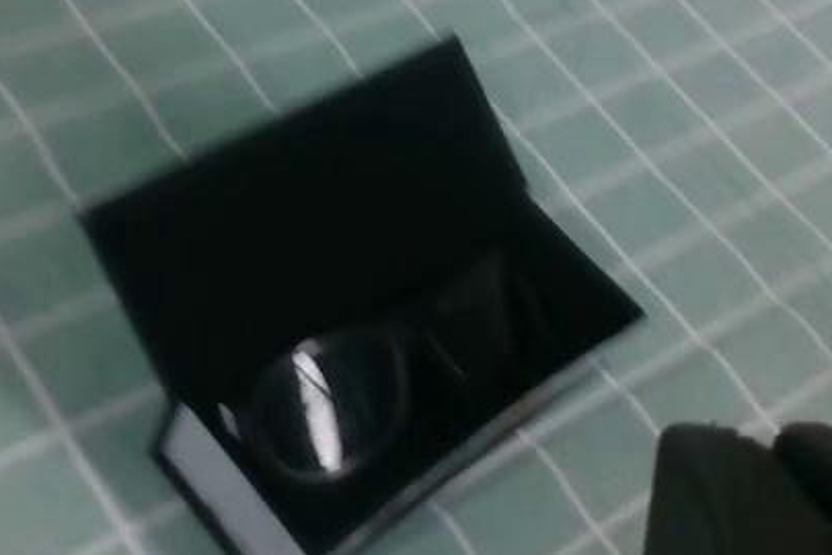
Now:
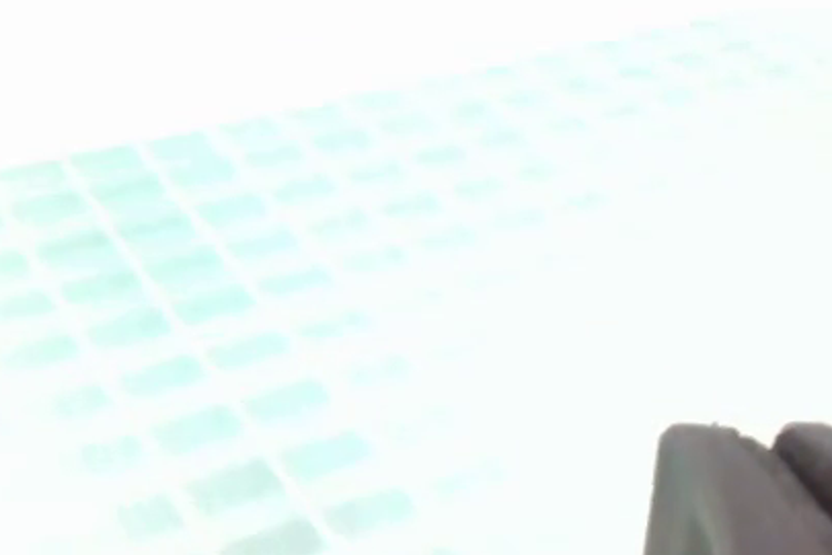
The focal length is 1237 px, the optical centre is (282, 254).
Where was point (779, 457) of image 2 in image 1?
on the gripper
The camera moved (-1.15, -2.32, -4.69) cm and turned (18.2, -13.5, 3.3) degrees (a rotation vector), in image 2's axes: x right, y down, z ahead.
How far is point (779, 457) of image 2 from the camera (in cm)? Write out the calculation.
In image 1: it moves with the camera, so can't triangulate
Depth ≈ 10.3 cm
